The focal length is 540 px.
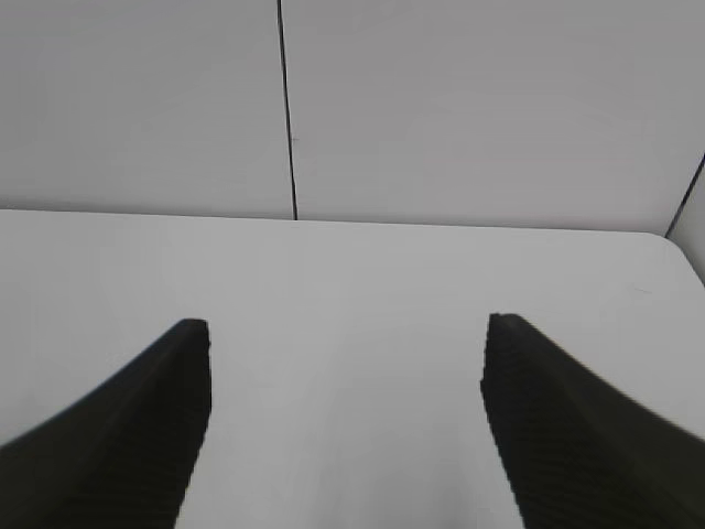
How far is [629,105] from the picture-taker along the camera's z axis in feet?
1.56

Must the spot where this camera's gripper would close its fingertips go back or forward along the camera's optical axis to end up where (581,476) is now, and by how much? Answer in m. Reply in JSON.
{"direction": "back", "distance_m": 0.043}

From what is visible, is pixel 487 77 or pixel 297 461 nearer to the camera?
pixel 297 461

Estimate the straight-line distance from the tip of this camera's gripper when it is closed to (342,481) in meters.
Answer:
0.25

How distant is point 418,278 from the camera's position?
1.563ft

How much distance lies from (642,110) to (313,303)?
0.33 m

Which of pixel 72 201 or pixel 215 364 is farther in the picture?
pixel 72 201

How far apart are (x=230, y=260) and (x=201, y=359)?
1.285 ft

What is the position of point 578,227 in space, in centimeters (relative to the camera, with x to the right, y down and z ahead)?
(23.0, -1.7, 55.7)

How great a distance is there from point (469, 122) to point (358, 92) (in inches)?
4.14

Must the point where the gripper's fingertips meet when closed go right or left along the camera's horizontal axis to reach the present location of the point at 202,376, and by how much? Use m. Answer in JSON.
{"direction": "left", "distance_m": 0.031}

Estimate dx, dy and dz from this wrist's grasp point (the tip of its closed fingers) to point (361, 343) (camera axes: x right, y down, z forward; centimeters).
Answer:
(0.7, 5.1, 29.9)

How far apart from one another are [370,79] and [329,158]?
88mm

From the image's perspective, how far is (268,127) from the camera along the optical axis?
0.51 m

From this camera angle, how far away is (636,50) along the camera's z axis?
446 millimetres

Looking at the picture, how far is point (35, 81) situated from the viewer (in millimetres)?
491

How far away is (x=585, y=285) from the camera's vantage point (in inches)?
18.44

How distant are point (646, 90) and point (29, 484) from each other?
520 millimetres

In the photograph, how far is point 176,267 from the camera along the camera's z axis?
0.49 meters

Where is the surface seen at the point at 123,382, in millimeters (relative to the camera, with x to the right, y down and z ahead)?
(-38, 23, 90)

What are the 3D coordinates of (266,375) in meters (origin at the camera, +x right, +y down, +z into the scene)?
(-0.065, 0.096, 0.397)

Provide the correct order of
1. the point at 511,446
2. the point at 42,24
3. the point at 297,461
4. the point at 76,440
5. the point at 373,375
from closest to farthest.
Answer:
the point at 76,440
the point at 511,446
the point at 297,461
the point at 373,375
the point at 42,24

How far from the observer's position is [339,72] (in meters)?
0.47

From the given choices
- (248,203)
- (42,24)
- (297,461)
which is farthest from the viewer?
(248,203)

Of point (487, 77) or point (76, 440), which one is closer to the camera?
point (76, 440)

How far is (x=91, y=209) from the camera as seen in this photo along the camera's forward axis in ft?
1.90

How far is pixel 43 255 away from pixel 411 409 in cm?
36.3
